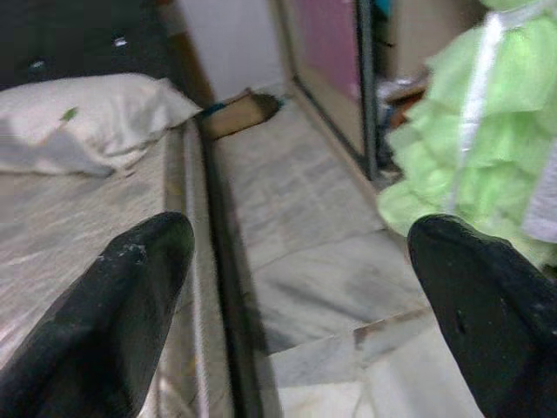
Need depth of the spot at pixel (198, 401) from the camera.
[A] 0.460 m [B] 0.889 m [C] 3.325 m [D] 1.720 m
A
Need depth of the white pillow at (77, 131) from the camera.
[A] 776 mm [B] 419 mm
A
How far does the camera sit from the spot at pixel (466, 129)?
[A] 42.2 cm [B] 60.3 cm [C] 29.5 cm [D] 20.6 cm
B
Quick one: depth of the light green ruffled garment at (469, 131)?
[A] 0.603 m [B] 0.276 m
A
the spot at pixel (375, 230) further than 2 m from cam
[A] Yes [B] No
B
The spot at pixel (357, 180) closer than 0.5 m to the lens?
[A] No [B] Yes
A
